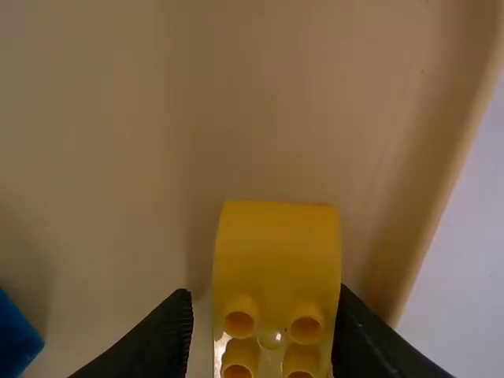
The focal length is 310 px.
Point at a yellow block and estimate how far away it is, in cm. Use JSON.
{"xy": [277, 264], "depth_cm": 7.7}
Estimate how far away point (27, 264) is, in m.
0.11
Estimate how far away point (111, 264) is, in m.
0.10
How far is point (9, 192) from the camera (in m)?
0.10
